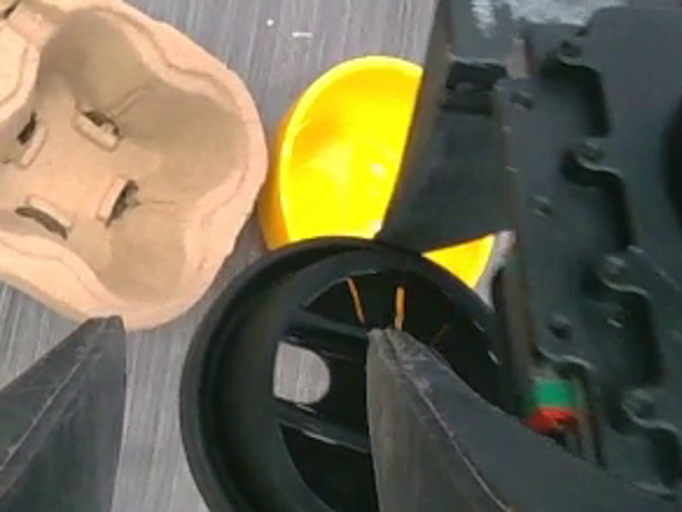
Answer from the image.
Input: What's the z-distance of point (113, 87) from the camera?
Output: around 32 centimetres
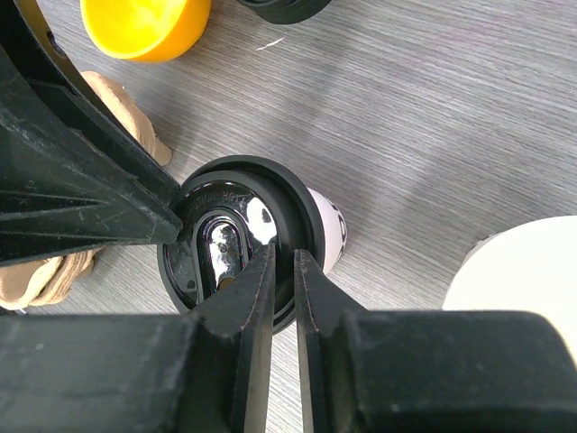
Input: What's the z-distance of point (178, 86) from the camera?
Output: around 32 centimetres
